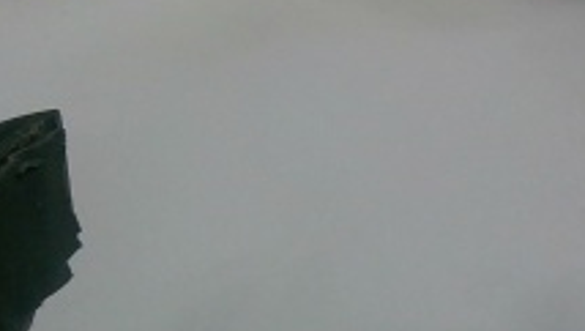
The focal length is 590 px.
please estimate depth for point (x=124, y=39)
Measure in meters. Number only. 0.315
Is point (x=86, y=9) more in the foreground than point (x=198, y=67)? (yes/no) No.
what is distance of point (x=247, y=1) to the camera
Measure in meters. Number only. 0.336
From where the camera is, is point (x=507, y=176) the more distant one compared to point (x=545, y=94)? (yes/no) No.
